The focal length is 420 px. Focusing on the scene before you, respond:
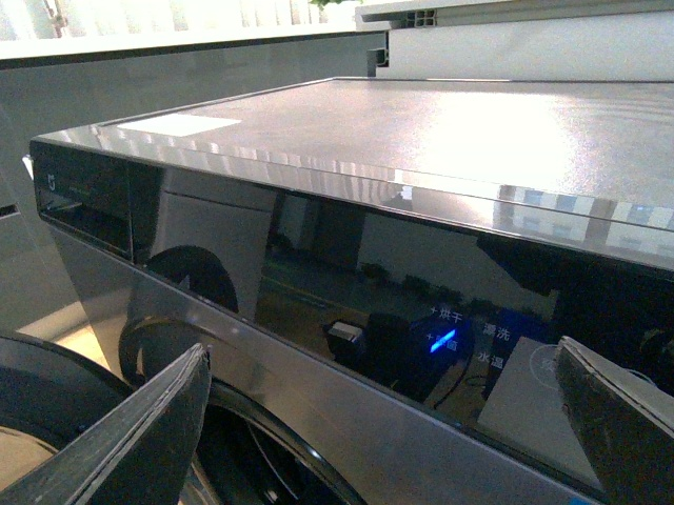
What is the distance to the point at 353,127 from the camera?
14.49 inches

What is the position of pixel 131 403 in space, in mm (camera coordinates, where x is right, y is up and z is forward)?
(-38, -27, 77)

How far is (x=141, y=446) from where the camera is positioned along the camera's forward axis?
0.235ft

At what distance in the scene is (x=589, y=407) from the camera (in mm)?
83

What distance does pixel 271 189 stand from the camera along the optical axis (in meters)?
0.229

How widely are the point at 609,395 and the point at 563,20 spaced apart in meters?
0.649

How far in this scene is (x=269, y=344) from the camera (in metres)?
0.283

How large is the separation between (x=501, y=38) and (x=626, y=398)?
671 mm

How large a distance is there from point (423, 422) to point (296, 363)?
91 millimetres

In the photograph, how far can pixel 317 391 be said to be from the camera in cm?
27.0

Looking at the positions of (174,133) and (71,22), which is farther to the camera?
(71,22)

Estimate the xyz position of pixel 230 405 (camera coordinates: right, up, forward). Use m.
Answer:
(-0.098, -0.136, 0.381)

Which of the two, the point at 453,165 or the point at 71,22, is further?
the point at 71,22

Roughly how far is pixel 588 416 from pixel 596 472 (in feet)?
0.037

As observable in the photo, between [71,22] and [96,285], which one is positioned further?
[71,22]

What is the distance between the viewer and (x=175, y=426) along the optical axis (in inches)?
3.26

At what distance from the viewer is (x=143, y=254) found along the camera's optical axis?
1.124 feet
